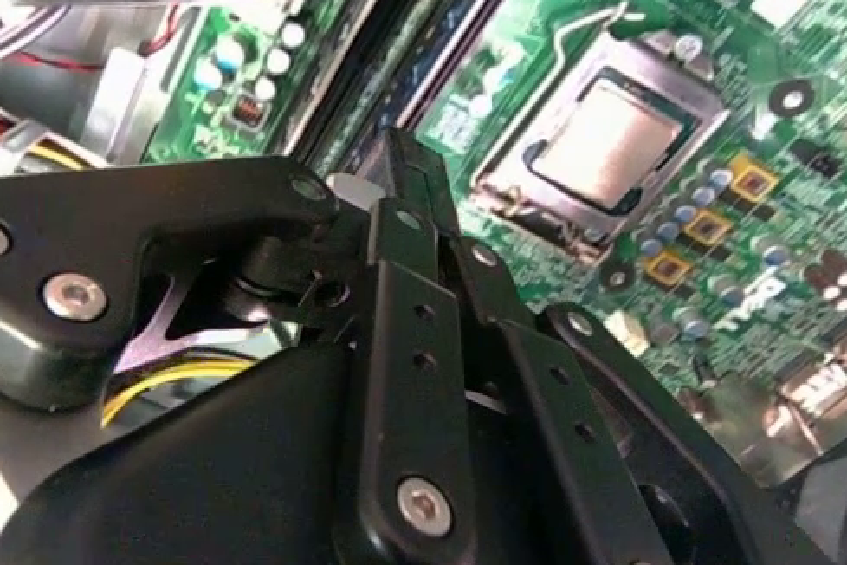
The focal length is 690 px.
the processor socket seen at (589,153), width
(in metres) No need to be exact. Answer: 0.06m
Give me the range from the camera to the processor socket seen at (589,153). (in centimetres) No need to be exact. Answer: 20cm
